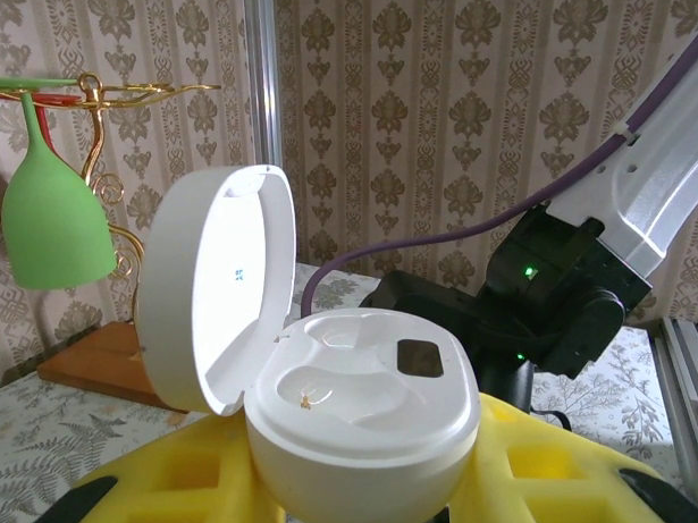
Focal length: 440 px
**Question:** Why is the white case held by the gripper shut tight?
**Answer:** It isn't shut; it's open.

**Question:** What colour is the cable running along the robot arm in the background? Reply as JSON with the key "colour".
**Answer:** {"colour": "purple"}

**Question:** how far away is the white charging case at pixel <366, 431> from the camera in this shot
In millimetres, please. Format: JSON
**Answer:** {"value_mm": 63}

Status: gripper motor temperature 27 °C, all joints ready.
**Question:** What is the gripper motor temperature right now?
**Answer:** 27 °C

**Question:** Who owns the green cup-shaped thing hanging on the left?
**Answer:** I can't tell from the photo who owns it.

